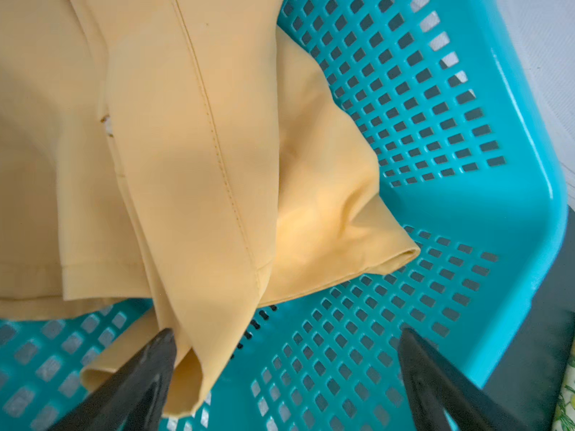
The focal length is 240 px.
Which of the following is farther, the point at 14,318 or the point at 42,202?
the point at 42,202

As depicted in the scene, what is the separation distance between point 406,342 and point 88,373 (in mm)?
131

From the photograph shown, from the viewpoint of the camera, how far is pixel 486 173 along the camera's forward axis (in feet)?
0.47

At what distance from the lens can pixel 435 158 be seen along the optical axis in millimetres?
156

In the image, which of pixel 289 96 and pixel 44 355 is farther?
pixel 289 96

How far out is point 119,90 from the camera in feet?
0.33

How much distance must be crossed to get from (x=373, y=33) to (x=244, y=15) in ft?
0.23

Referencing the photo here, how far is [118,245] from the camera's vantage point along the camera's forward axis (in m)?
0.11

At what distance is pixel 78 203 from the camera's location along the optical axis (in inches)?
4.22

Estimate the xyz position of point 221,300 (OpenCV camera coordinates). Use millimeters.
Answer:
(-29, 35, 109)

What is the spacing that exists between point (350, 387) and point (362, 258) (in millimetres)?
69

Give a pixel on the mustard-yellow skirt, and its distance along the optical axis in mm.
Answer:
(187, 149), 106 mm

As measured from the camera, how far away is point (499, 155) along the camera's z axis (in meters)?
0.13

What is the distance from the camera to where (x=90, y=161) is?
0.12 meters

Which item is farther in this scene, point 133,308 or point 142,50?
point 133,308

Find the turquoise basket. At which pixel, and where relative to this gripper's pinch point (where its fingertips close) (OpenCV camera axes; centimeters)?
[468,208], offset (11.8, -5.2, 6.1)

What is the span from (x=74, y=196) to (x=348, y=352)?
164mm

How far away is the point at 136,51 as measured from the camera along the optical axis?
4.08 inches

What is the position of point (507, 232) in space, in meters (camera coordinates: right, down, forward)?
(0.129, 0.009, 0.143)
